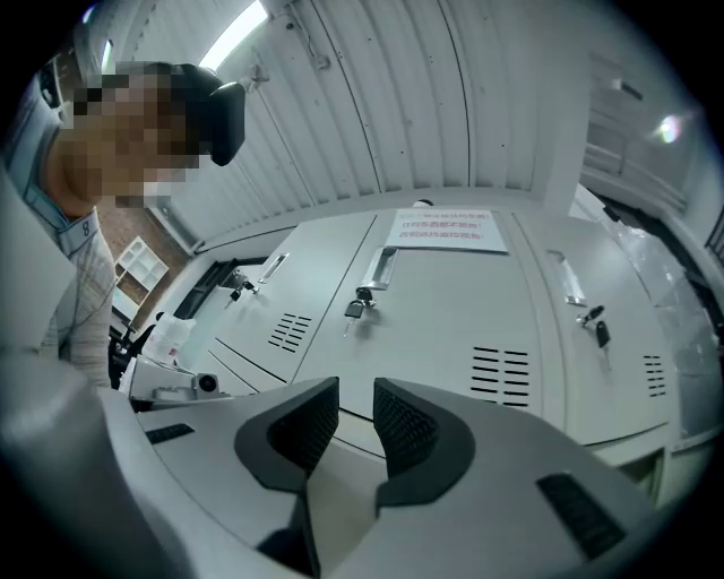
What's the distance to pixel <345, 441> from the camera position in cm? Answer in JSON.
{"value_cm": 14.6}
I want to know how far pixel <311, 318> is from the camera. Report lengths in cm. Answer in JSON.
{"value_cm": 25.5}
dist pixel <345, 441> to pixel <403, 291> in cm? Answer in JSON.
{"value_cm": 19.4}
